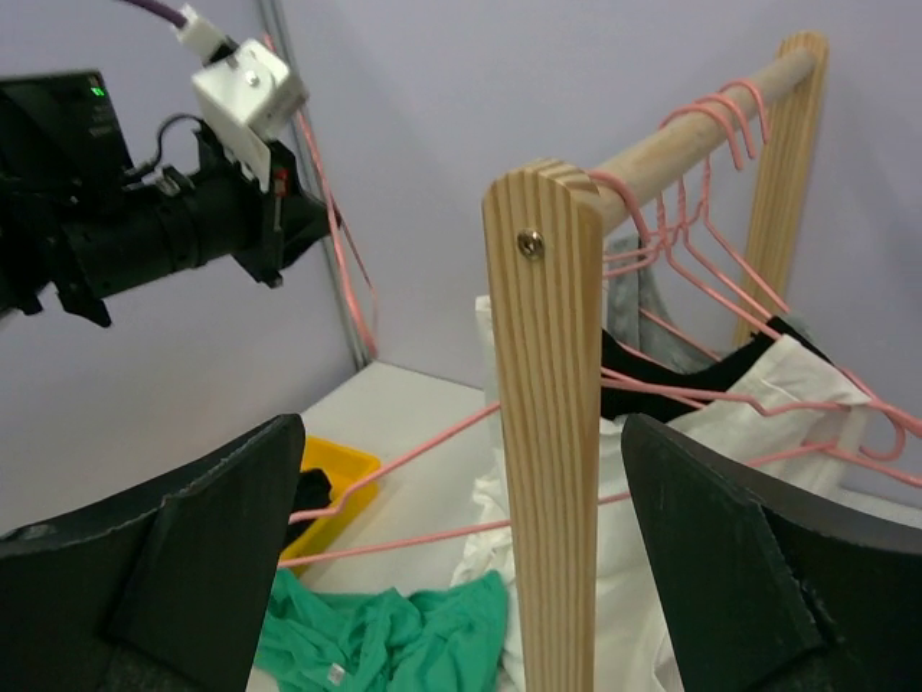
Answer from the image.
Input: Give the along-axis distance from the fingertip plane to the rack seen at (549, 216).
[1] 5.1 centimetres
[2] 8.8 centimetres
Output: 2
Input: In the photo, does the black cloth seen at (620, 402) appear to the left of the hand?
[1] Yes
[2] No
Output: 2
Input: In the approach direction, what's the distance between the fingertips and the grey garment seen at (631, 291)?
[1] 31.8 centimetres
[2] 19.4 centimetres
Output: 1
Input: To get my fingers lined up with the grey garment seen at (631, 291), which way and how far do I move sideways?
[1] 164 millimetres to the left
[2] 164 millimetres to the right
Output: 2
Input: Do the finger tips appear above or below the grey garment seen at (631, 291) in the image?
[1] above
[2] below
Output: 2
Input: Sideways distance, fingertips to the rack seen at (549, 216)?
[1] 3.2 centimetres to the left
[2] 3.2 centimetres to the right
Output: 2
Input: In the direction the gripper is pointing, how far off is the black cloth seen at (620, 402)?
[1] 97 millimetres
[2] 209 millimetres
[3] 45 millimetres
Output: 2
